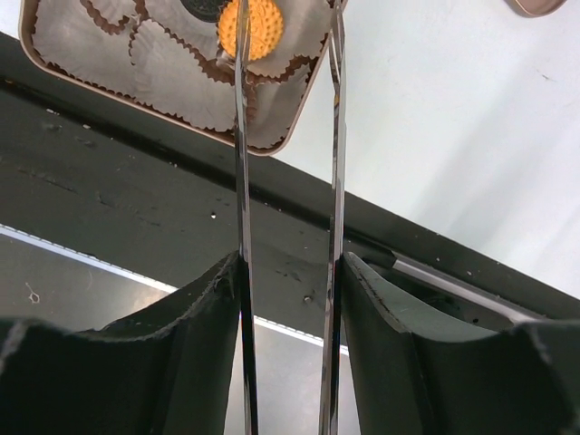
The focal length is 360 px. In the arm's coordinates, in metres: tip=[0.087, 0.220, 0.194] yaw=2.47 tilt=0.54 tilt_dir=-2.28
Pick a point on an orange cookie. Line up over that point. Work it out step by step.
Orange cookie: at (266, 22)
Going straight down, the gripper lands at: (289, 169)
Error right in the image ~ -0.015 m
Error up in the image ~ 0.115 m
Image right, in the arm's axes = (cos(yaw), sin(yaw)) = (cos(2.47), sin(2.47)) = (-0.783, 0.622)
Image up, in the arm's axes = (-sin(yaw), cos(yaw)) = (-0.622, -0.783)
Move = error right * image right + error up * image up = -0.015 * (-0.783, 0.622) + 0.115 * (-0.622, -0.783) = (-0.060, -0.099) m
New position = tip + move = (0.087, 0.220) + (-0.060, -0.099) = (0.027, 0.121) m
Length of the move = sqrt((-0.060)**2 + (-0.099)**2) = 0.116 m
Lined up before the move (within 0.02 m)? 0.116 >= 0.02, so no
